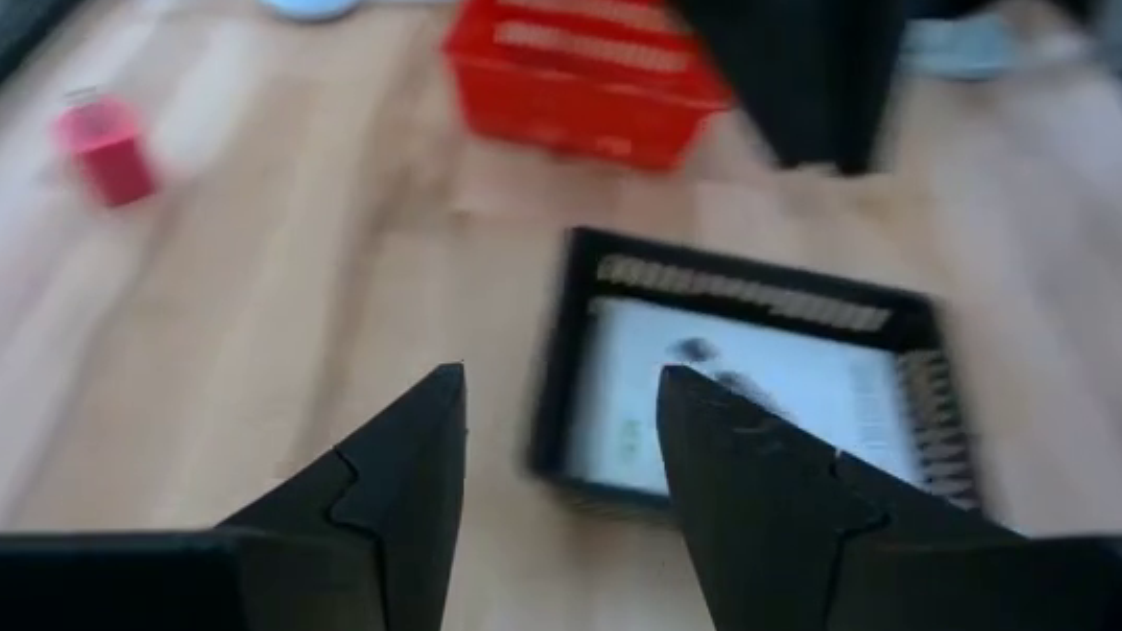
the tiny red knob seen at (105, 149) span across (millimetres): 32
which nearer the tiny red knob seen at (105, 149) vs the black basket seen at (548, 375): black basket
max dimension of the tiny red knob seen at (105, 149) (millimetres): 52
